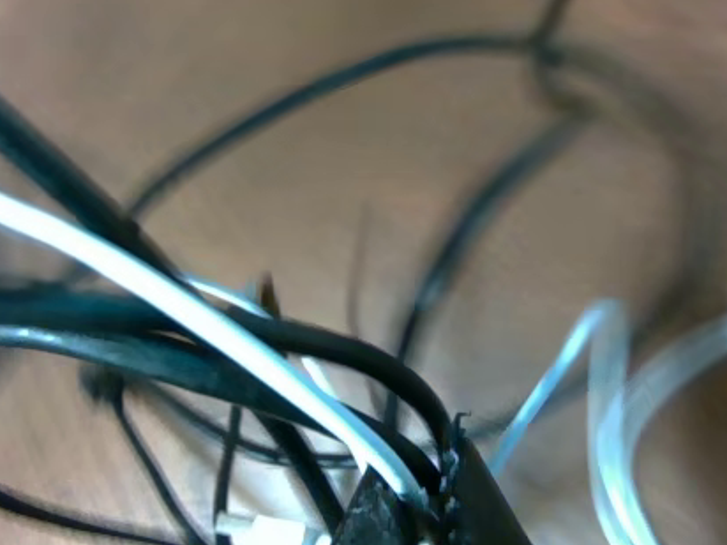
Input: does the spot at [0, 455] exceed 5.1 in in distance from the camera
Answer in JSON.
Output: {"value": true}
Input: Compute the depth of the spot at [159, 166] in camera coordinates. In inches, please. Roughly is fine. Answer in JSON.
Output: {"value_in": 12}
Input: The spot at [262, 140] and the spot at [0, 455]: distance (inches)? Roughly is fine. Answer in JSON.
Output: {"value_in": 8}
